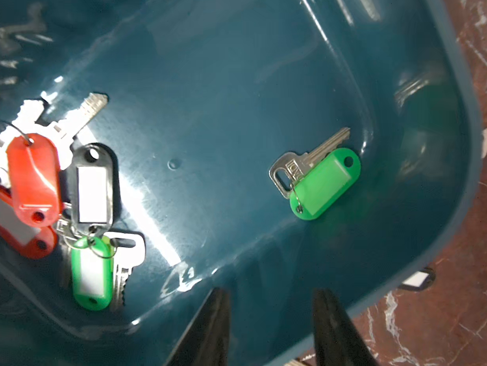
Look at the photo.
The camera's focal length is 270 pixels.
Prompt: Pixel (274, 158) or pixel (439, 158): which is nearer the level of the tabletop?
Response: Pixel (274, 158)

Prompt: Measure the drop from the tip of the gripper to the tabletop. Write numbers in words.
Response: Seventy-three millimetres

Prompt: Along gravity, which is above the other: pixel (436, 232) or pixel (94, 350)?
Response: Pixel (436, 232)

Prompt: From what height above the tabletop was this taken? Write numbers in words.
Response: One hundred fifty-three millimetres

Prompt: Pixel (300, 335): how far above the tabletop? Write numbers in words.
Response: Sixty-six millimetres

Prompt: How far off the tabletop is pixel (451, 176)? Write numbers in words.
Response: Sixty-two millimetres

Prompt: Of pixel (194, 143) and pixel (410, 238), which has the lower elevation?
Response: Pixel (194, 143)

